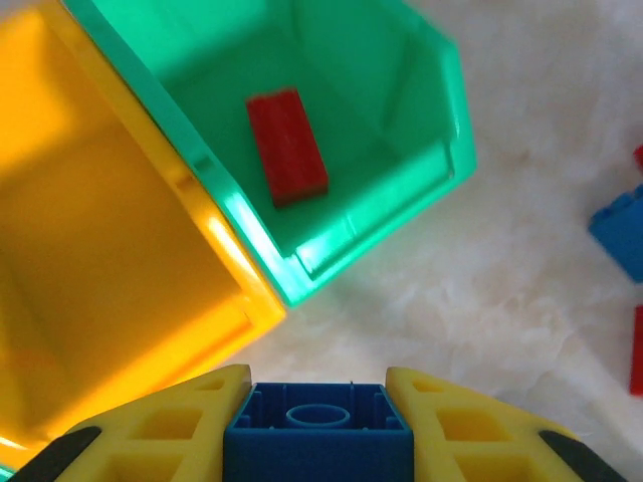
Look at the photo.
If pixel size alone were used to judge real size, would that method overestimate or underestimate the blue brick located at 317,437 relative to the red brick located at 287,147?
overestimate
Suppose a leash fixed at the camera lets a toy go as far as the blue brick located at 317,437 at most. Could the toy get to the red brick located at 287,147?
no
